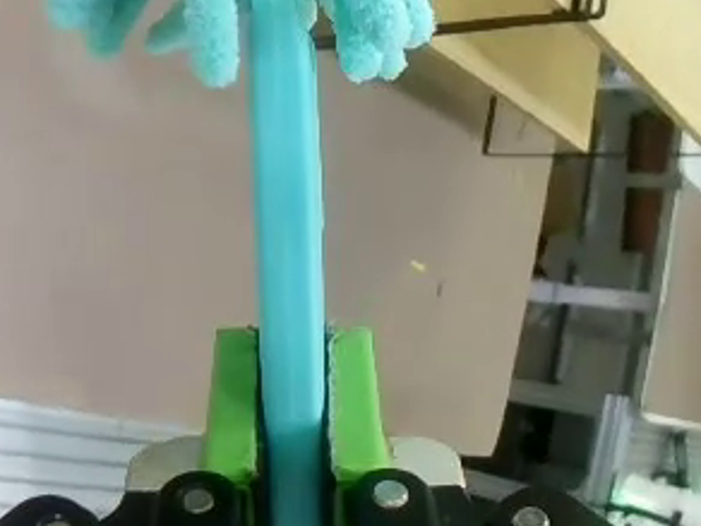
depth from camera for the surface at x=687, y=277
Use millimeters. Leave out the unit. 2145
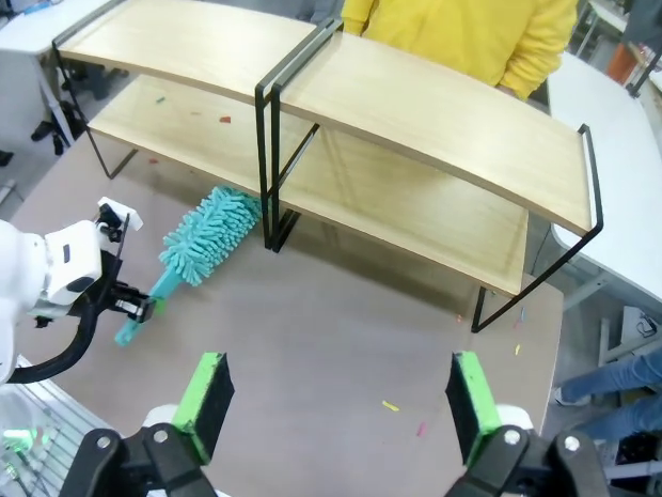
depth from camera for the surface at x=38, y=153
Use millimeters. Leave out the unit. 1737
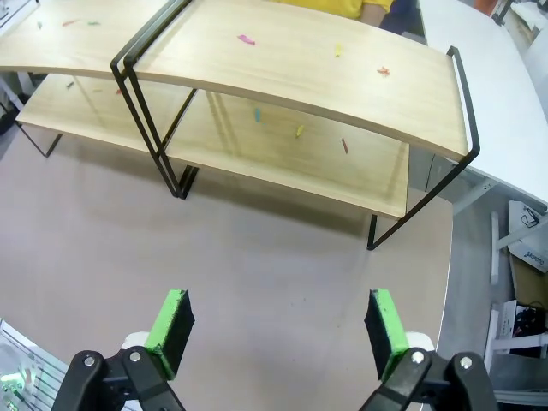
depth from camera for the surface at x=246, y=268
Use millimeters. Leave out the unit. 574
